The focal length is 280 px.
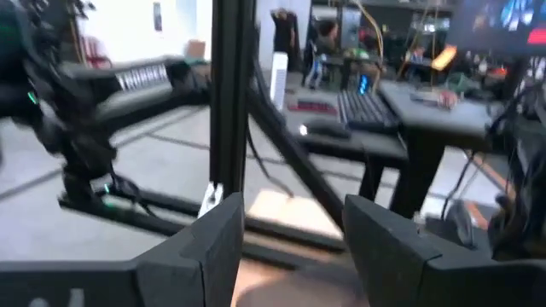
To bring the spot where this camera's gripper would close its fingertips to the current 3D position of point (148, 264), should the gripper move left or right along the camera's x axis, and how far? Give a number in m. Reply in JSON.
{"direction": "left", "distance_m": 0.029}

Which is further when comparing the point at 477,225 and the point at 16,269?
the point at 477,225

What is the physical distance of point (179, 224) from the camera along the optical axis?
0.407m

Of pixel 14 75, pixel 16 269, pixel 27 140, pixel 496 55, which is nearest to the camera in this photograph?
pixel 16 269

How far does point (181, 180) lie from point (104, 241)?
795 mm

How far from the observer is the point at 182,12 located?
426.1 cm

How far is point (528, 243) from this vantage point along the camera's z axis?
0.285m

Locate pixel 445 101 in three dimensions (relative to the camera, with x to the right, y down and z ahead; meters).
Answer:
(0.486, -0.148, 0.764)

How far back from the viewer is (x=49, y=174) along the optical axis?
6.663 ft

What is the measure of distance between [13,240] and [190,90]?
5.360 feet

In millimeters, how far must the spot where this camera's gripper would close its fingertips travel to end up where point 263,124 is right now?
205

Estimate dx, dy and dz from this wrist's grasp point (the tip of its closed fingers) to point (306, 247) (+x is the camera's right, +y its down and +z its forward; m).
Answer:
(0.039, 0.114, 0.284)

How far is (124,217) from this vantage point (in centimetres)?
41.9

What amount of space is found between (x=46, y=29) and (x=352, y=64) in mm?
3331

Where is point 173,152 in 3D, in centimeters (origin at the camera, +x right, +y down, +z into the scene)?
(-95.4, -2.5, 266.7)

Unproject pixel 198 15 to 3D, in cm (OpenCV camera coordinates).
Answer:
(-119.1, -224.3, 442.0)

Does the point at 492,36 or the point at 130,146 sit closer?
the point at 492,36

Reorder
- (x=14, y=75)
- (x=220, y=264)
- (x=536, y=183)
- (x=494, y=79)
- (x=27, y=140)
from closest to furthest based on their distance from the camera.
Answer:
(x=220, y=264) < (x=536, y=183) < (x=14, y=75) < (x=494, y=79) < (x=27, y=140)

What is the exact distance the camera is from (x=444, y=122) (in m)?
0.609

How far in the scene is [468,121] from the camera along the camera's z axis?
2.082 feet

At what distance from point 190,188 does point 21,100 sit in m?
1.833

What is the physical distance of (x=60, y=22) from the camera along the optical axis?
35.8cm

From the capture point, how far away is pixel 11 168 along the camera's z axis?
2.054 meters

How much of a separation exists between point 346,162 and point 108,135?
0.489m

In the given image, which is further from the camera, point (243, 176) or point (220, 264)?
point (243, 176)

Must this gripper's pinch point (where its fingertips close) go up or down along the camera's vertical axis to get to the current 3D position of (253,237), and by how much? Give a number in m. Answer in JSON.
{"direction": "down", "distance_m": 0.102}

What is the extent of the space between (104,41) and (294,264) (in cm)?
431.7
